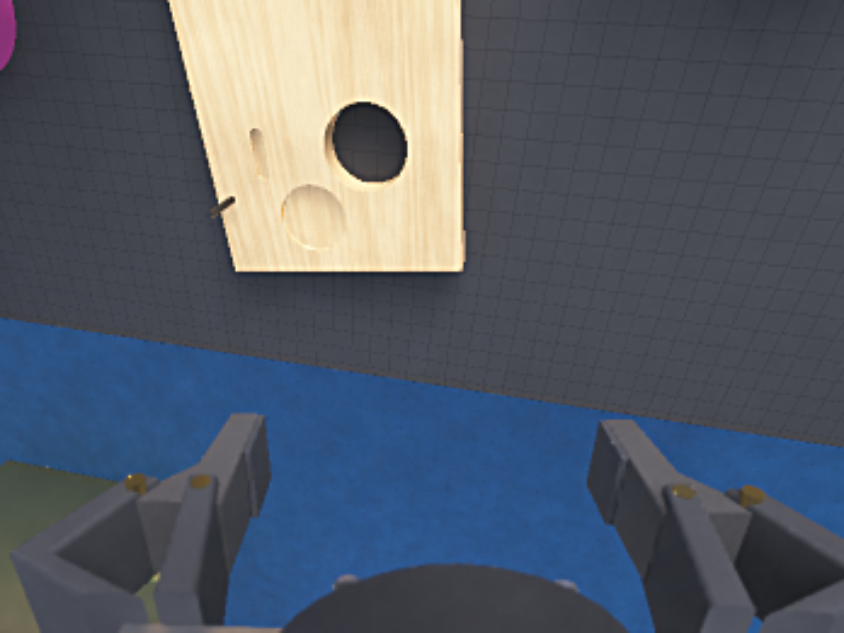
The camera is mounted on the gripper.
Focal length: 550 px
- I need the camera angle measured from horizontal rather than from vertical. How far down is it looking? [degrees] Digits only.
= 60
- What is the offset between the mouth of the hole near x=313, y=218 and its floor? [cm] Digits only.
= 0.4
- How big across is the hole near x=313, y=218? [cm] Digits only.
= 4.1
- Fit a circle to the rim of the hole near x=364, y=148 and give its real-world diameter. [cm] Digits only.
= 4.8
